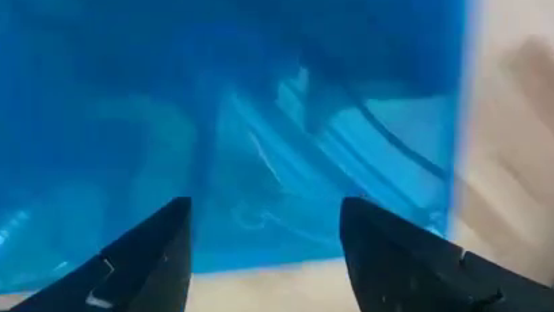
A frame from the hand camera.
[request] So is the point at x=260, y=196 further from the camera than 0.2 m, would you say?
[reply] no
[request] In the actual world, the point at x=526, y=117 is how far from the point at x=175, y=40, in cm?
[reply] Somewhere around 11.7 cm.
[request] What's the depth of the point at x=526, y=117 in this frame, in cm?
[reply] It's roughly 15.4 cm from the lens.
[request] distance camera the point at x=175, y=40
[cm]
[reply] About 13.1 cm.
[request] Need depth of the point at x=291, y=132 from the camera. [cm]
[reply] The camera is 14.8 cm from the point at x=291, y=132.
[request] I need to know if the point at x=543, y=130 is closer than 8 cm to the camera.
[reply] no
